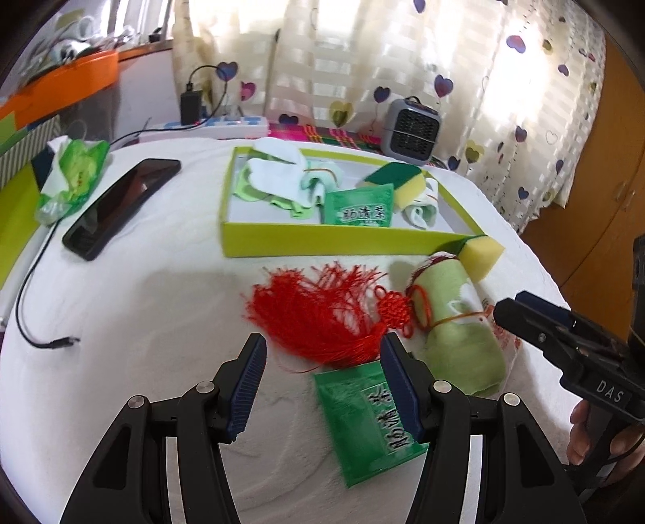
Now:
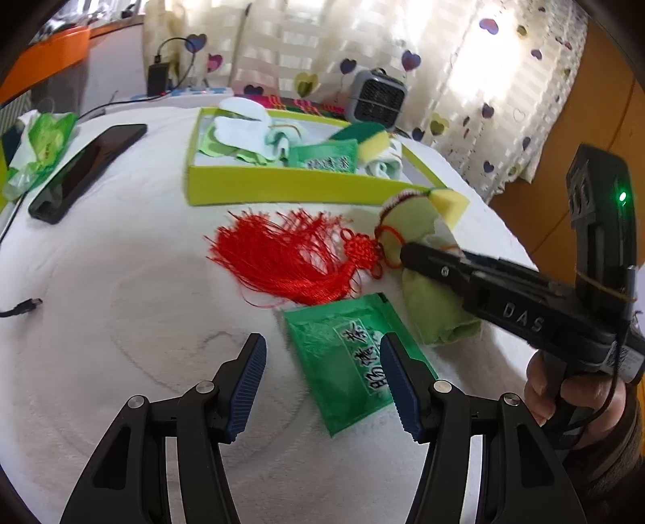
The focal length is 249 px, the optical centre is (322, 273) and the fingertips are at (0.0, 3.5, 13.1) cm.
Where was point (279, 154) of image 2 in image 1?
[315, 201]
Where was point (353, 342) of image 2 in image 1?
[378, 405]
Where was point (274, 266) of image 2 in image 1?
[307, 326]
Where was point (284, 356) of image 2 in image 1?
[312, 417]
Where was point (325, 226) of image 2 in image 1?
[360, 281]
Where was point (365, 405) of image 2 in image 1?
[382, 463]
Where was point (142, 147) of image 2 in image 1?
[176, 185]
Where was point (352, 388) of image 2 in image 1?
[372, 448]
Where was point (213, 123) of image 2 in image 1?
[247, 165]
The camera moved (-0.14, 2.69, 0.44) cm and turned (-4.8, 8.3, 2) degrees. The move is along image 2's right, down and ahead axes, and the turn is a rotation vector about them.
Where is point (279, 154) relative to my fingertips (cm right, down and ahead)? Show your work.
In image 1: (315, 201)
Lens distortion: too large to triangulate
Depth by eye ≈ 21.7 cm
Right of the camera ≈ -4.1 cm
Down from the camera ≈ -11.5 cm
Offset = (right, down, depth) - fingertips = (-4.1, -11.5, 21.7) - (0.0, 3.5, 13.1) = (-4.1, -15.0, 8.6) cm
Between the fingers? no
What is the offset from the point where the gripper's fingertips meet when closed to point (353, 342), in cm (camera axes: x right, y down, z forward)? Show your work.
In image 1: (378, 405)
Lens distortion: too large to triangulate
Depth by eye ≈ 13.3 cm
Right of the camera = (x - centre x) · depth / focal length = (353 - 322) · 13.3 / 249 = 1.7 cm
Down from the camera = (y - centre y) · depth / focal length = (342 - 273) · 13.3 / 249 = 3.7 cm
Offset = (right, down, depth) - fingertips = (1.7, 3.7, 13.3) - (0.0, 3.5, 13.1) = (1.7, 0.2, 0.2) cm
Between the fingers? yes
